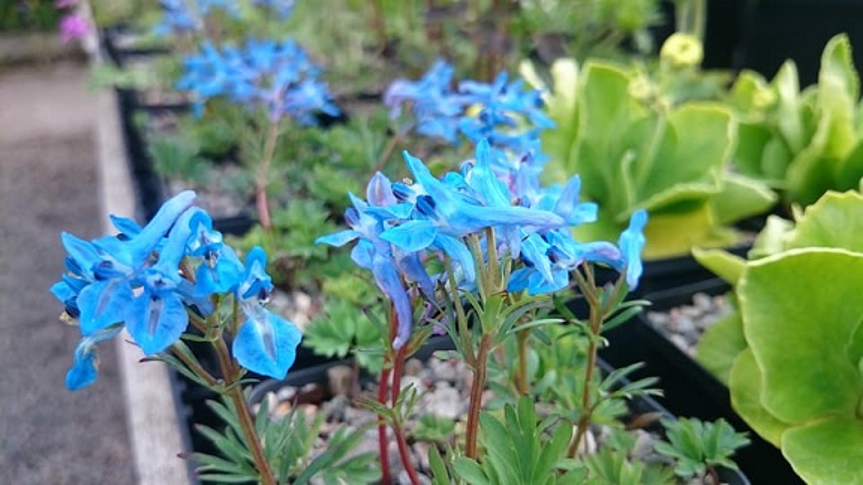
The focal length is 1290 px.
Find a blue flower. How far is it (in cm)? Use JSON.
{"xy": [384, 250], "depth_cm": 20.4}
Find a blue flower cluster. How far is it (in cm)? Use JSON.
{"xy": [471, 214], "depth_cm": 18.7}
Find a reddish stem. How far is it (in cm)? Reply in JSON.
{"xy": [477, 397], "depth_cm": 20.8}
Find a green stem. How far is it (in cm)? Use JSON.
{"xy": [591, 355], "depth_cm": 24.2}
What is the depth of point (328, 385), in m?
0.30
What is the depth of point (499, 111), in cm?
30.0
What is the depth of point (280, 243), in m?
0.36
